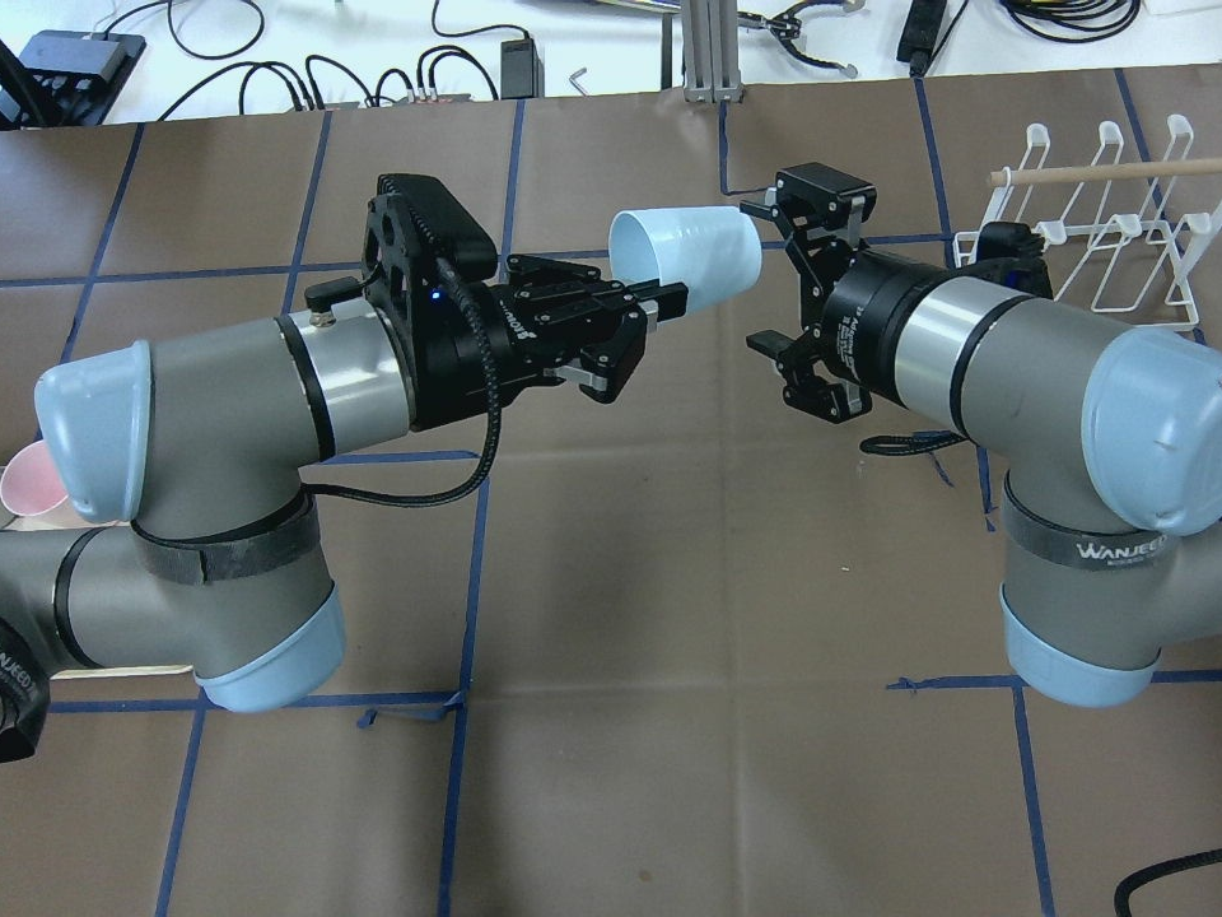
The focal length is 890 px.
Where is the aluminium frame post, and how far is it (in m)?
(709, 56), 1.006 m
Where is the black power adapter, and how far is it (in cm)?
(521, 70), 120.2 cm
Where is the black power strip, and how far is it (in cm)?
(920, 26), 120.1 cm
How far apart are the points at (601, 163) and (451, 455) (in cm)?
39.5
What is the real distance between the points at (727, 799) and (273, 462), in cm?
48.5
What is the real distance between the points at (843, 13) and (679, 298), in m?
0.879
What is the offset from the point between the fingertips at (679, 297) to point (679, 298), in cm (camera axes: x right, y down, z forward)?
0.1, 0.3, -1.5
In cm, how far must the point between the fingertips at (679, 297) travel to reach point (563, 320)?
9.5
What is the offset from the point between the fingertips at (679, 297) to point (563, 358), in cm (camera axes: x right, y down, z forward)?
-6.1, 4.7, -7.7
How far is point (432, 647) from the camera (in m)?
0.815
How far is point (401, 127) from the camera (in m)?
1.088
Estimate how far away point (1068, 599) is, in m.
0.408
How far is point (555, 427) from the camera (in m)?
0.904
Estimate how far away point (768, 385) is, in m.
0.907
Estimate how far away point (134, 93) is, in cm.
124.3
